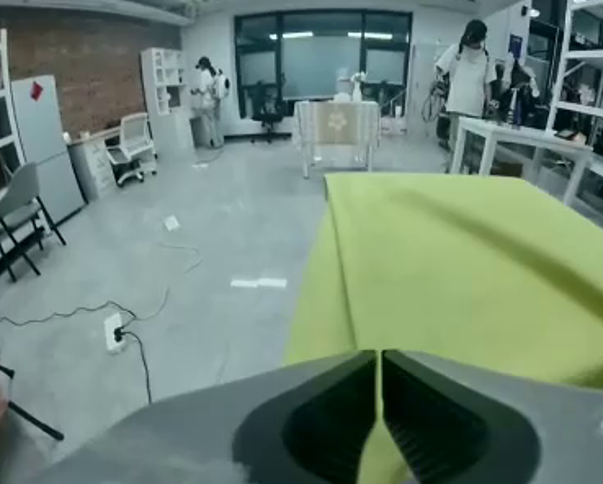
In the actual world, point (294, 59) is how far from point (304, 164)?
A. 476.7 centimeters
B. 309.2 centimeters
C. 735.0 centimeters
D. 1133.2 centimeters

B

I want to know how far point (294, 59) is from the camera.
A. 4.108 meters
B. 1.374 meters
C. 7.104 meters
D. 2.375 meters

A

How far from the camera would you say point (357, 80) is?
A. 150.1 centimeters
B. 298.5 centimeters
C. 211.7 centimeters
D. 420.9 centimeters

C

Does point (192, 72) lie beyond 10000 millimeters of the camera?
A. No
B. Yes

A

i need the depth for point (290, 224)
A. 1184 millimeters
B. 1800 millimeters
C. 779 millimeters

B

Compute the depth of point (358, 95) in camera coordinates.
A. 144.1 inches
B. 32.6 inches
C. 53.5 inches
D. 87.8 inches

D

